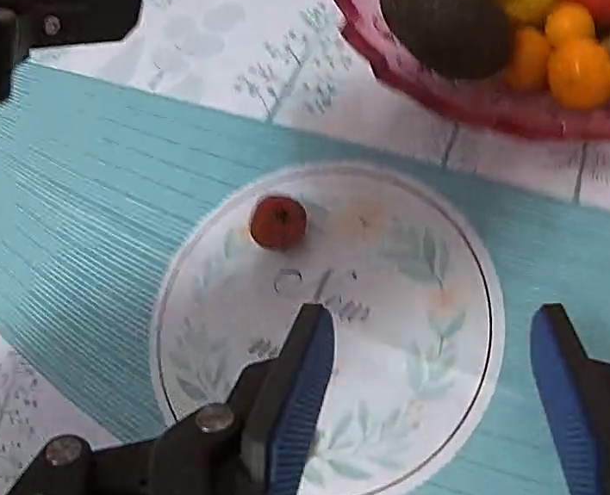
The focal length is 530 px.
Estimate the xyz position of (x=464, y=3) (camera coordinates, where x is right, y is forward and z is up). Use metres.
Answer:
(0.081, 0.248, 0.129)

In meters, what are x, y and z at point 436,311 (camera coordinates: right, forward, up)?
(0.067, 0.265, -0.034)

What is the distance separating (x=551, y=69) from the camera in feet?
0.848

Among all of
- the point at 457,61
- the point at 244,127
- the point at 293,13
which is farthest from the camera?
the point at 293,13

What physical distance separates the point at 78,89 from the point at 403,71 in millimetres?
331

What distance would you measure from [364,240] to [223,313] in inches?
3.64

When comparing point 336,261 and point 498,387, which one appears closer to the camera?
point 498,387

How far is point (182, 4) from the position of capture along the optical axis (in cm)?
45.7

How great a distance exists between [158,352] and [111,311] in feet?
0.164

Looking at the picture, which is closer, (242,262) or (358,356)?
(358,356)

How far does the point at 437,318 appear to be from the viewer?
26.3 cm

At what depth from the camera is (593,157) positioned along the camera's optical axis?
26.9 centimetres

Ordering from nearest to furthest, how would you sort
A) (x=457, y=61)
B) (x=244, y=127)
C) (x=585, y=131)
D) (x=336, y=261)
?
1. (x=585, y=131)
2. (x=457, y=61)
3. (x=336, y=261)
4. (x=244, y=127)

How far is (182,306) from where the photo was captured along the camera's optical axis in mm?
315

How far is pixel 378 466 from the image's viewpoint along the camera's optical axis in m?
0.242

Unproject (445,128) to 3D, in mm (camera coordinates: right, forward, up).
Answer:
(85, 309, 73)

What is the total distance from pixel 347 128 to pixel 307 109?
3.6 centimetres

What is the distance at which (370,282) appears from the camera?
0.284m

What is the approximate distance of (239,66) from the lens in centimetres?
39.0

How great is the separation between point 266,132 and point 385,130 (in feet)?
0.271

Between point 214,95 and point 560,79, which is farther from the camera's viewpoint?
point 214,95

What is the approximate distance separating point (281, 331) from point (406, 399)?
0.077 metres

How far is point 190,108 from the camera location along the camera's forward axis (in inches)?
15.20
